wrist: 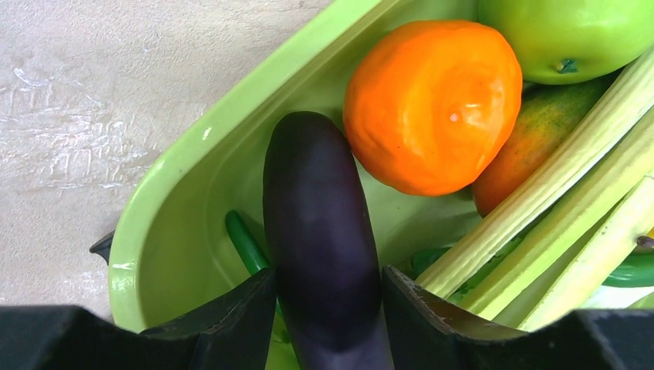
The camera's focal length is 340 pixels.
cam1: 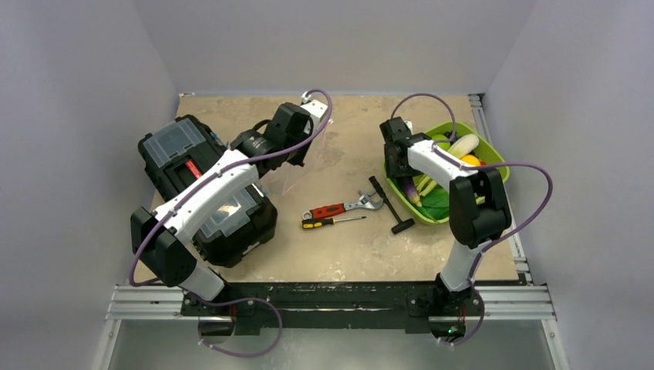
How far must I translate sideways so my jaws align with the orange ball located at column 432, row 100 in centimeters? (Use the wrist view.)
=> 4.0 centimeters to the right.
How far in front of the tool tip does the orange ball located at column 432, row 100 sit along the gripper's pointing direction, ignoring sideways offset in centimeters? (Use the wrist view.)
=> 2.9 centimeters.
